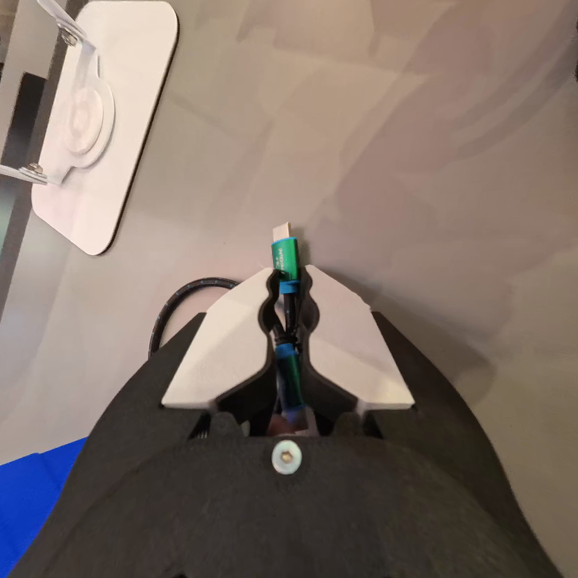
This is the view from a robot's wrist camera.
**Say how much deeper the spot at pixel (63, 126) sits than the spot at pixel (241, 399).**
It's 0.190 meters farther away.

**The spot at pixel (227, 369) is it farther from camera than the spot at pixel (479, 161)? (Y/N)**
N

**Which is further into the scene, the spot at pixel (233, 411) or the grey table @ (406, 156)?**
Looks like the grey table @ (406, 156).

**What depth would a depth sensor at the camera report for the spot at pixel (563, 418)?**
I'd estimate 0.101 meters.

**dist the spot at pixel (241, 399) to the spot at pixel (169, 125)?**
Straight line: 0.231 meters.

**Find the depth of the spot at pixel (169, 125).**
About 0.201 meters.

